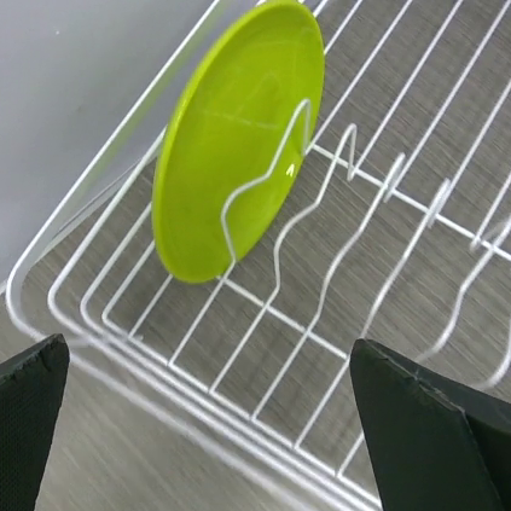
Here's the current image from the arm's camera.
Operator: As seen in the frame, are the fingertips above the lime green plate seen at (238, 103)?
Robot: No.
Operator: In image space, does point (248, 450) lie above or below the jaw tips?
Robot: In the photo, point (248, 450) is below the jaw tips.
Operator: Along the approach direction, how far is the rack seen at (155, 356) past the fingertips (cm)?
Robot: 8.3 centimetres from the fingertips.
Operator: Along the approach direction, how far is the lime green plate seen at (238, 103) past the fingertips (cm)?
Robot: 13.4 centimetres from the fingertips.
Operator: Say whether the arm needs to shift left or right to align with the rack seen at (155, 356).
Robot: Hmm, left.
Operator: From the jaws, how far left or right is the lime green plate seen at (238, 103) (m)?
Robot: Approximately 0.011 metres to the right.
